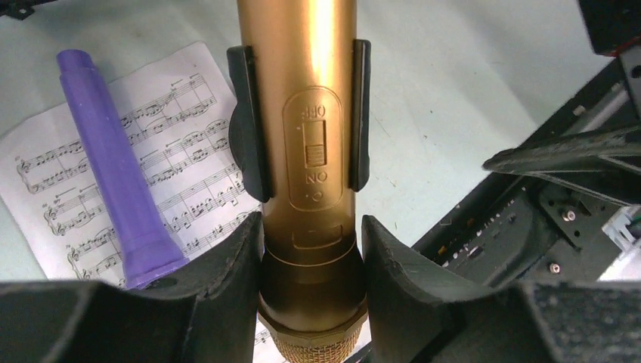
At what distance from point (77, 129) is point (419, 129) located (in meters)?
0.309

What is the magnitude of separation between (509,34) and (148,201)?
15.58 inches

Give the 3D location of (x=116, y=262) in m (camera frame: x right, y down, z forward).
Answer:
(-0.181, 0.069, 0.282)

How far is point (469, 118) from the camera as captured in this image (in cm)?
33.4

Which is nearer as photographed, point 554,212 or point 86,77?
point 86,77

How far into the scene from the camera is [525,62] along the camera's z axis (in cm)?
34.7

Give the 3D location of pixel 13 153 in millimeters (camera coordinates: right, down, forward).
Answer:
(-272, -26, 283)

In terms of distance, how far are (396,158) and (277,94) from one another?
0.243m

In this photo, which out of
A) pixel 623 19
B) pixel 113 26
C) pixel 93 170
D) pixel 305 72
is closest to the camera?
pixel 305 72

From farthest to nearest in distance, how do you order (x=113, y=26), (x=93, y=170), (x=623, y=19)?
1. (x=113, y=26)
2. (x=93, y=170)
3. (x=623, y=19)

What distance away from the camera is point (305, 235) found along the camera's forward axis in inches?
4.37

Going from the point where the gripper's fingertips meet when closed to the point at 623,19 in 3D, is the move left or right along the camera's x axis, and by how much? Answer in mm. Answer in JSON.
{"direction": "right", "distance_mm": 148}

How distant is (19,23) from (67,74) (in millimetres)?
86

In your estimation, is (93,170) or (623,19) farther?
(93,170)

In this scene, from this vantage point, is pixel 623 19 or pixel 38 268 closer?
pixel 623 19

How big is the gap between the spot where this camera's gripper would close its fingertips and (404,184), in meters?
0.190

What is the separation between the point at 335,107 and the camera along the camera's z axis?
9.6cm

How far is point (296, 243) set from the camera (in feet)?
0.348

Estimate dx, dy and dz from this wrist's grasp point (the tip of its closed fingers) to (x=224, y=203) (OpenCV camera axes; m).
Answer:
(-0.088, 0.001, 0.148)

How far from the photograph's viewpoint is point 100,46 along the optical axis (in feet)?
0.987

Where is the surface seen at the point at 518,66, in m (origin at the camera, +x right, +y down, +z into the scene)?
(0.211, -0.125, 0.346)

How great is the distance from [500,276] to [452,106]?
176mm

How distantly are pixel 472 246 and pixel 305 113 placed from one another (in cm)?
28.2

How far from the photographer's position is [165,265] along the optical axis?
0.251 meters

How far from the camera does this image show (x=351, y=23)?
0.095 meters

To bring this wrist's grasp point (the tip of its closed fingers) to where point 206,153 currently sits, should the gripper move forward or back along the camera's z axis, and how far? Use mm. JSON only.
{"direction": "forward", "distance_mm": 151}

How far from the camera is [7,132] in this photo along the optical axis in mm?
285
